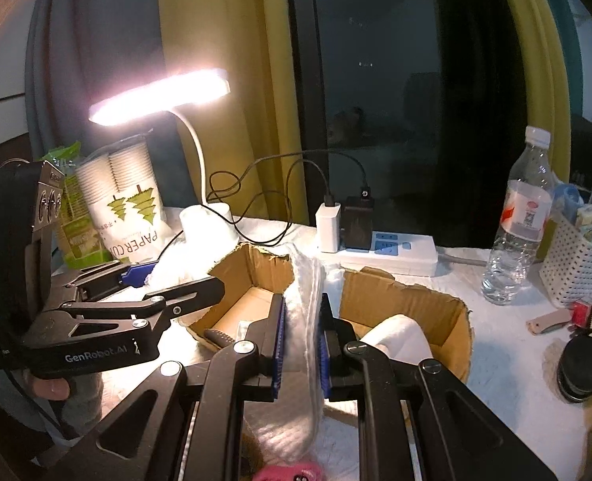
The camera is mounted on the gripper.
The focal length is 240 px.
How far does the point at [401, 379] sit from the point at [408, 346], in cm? 11.6 centimetres
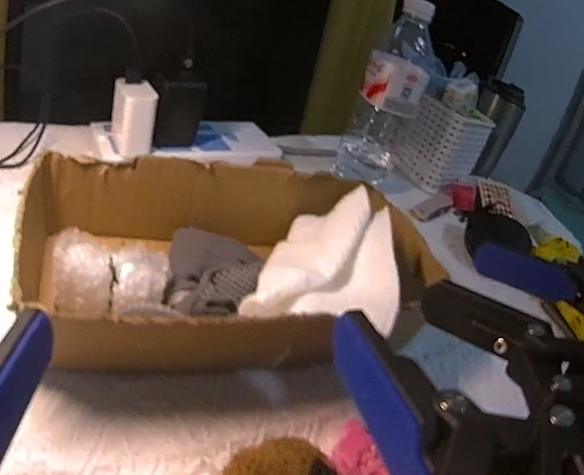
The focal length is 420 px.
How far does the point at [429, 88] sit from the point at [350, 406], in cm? 41.9 centimetres
